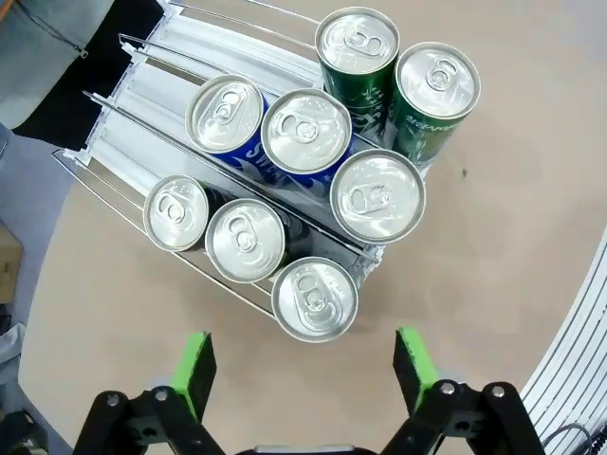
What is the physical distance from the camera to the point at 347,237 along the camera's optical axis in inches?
12.30

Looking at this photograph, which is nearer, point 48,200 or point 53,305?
point 53,305

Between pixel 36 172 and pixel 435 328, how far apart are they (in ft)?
6.619

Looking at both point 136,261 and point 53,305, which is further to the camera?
point 53,305

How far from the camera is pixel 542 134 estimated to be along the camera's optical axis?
0.292 m

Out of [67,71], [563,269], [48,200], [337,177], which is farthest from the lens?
[48,200]

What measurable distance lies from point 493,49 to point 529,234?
0.206m

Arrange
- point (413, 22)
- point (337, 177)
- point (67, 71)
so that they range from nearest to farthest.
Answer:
1. point (337, 177)
2. point (413, 22)
3. point (67, 71)

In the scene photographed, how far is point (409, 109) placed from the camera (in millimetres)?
183

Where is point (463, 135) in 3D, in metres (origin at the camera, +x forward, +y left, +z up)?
(0.306, -0.158, 0.095)

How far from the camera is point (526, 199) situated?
0.295m

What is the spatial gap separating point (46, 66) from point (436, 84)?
474 millimetres

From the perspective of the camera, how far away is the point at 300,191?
31.7 centimetres

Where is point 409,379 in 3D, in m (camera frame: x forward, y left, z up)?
(0.117, -0.040, -0.056)

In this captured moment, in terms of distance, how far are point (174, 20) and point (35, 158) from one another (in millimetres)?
1740

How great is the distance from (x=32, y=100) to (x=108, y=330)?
1.120ft

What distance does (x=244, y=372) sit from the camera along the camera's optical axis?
33.4 cm

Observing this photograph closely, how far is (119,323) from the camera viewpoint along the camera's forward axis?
35.9 cm

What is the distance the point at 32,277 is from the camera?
4.660 ft

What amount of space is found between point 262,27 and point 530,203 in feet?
1.136

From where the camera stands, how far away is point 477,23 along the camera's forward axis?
30.4cm

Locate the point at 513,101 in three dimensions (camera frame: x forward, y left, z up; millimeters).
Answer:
(298, -222, 137)
